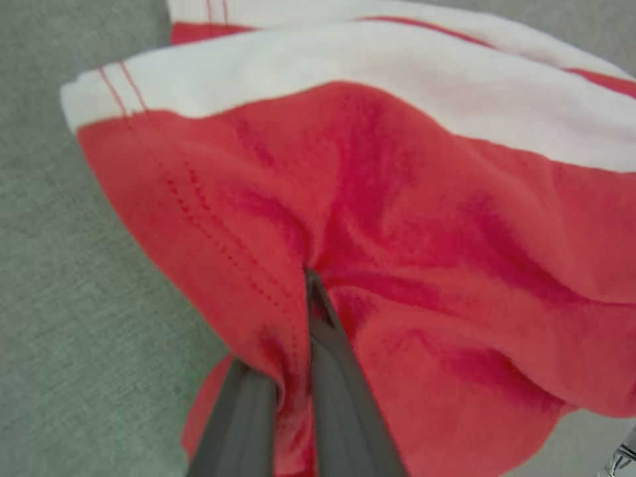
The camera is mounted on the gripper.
What's the depth to the surface at (14, 206)?
[A] 1.3 in [B] 3.2 in [C] 2.0 in [D] 0.8 in
Answer:
[B]
camera to the surface at (3, 339) distance pls
[A] 1.8 in [B] 11.3 in [C] 6.1 in [D] 3.3 in
Answer:
[D]
depth of the surface at (105, 48)
[A] 16.6 in [B] 3.5 in [C] 7.6 in [D] 36.4 in
Answer:
[B]
In this picture, how far from the camera is the surface at (153, 402)?
[A] 7.3 in [B] 2.0 in [C] 3.9 in
Answer:
[C]
